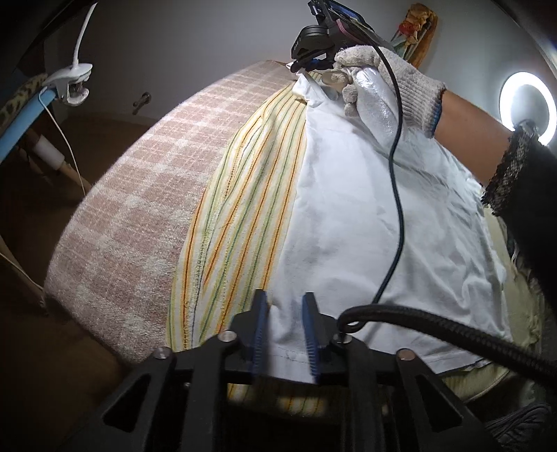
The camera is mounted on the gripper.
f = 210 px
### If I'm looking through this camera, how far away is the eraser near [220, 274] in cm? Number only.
Not in the image

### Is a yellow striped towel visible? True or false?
True

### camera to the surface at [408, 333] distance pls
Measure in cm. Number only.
12.6

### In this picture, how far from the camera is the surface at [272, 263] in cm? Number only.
13.7

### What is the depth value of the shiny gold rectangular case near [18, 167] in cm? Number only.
Not visible

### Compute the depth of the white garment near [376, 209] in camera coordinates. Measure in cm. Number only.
17.9

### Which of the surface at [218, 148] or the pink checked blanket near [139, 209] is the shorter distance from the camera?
pink checked blanket near [139, 209]

